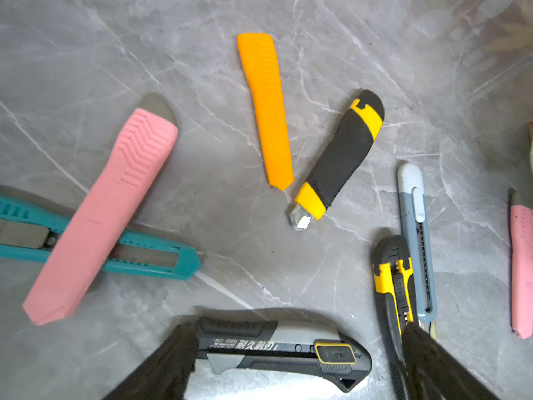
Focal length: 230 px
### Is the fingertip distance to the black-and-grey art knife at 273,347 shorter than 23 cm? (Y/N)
Y.

